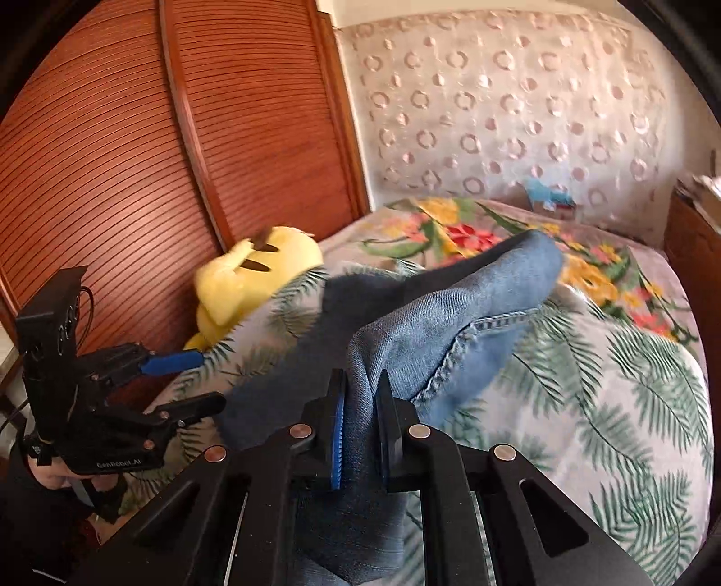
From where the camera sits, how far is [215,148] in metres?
0.668

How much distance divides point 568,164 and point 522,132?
320 millimetres

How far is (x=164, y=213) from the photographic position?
600mm

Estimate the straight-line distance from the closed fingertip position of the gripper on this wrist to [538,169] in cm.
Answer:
167.6

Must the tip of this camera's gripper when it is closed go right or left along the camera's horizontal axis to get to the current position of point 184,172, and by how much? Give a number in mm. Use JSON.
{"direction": "left", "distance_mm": 488}

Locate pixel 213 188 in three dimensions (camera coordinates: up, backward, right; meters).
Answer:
(0.359, -0.699, -0.428)

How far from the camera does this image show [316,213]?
1125 mm

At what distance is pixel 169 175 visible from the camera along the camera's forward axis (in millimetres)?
575

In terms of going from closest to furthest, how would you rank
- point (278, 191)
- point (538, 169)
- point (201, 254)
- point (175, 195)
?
point (175, 195)
point (201, 254)
point (278, 191)
point (538, 169)

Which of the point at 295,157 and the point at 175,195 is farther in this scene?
the point at 295,157

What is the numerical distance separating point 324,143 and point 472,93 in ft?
2.842

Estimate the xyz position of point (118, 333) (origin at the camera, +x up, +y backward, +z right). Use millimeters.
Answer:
(-63, -543, -634)

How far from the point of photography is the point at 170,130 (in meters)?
0.522

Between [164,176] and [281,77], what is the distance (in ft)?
1.934

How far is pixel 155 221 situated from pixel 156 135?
0.797 ft

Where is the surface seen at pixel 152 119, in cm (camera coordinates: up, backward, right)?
(50.3, -46.1, -54.6)

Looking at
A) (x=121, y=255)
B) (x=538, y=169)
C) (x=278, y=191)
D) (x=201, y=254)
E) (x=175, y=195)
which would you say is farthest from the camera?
(x=538, y=169)

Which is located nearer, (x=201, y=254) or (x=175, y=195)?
(x=175, y=195)

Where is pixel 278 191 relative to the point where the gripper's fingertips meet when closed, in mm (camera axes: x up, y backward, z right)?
(463, -796, -289)

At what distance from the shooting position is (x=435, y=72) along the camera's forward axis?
1067 mm

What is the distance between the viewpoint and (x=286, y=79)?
0.776 metres

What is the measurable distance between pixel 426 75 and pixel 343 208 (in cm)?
92.1

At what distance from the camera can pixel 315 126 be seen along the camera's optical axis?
98.0 cm

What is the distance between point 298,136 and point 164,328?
2.731 ft

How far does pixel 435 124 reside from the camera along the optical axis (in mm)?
1291

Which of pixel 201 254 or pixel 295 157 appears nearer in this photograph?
pixel 201 254
